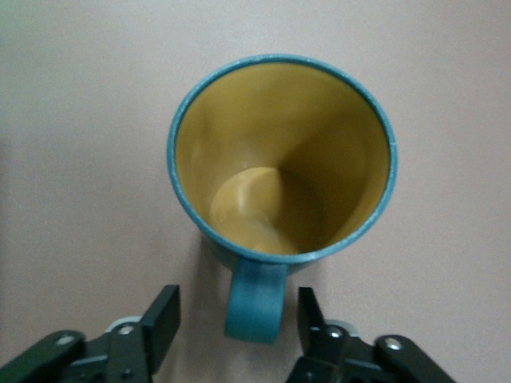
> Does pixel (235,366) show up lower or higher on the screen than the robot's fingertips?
lower
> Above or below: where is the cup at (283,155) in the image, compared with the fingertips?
above
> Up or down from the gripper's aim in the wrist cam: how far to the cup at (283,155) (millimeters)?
84 up
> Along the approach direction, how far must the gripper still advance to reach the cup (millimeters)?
36
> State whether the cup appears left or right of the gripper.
right
